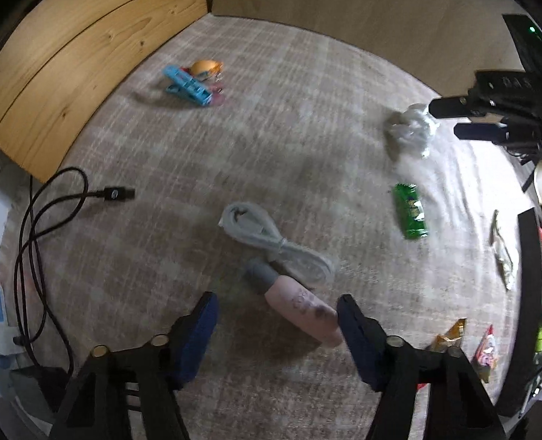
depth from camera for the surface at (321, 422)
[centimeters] 10.7 centimeters
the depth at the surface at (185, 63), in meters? 0.196 meters
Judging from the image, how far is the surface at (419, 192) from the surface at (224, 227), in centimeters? 17.6 centimeters
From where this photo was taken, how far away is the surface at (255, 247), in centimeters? 14.2 centimeters
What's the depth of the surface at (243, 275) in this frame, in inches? 5.3 inches
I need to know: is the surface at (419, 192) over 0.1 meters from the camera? yes
